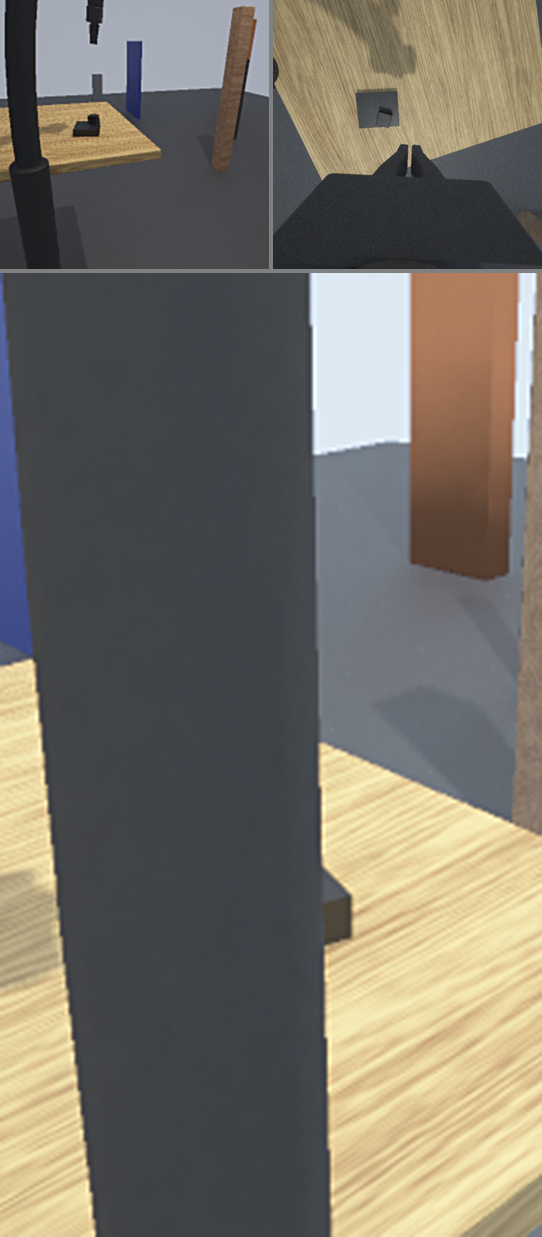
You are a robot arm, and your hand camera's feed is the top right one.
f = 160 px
(1) 7.7 inches — is the box at (375,105) closer than that to the camera?
a. No b. Yes
Solution: a
(2) Please identify which of point (325,161) and point (530,222) is nearest the camera.
a. point (530,222) b. point (325,161)
Solution: b
(3) Is the cube at (384,119) less than 20 inches away from where the picture was taken?
a. No b. Yes
Solution: b
(4) Assess if point (292,177) is at a larger distance from the camera than point (470,121).
a. No b. Yes
Solution: b
(5) Along the viewing direction, how far away is point (303,138)?
a. 17.3 inches b. 32.4 inches
Solution: a
(6) How much farther than point (429,45) is point (522,179) from the camera?
a. 37.3 inches b. 22.8 inches
Solution: a
(7) How far apart are point (303,138) and the cube at (384,119) in real space, point to point?
a. 9.1 inches b. 15.4 inches
Solution: a
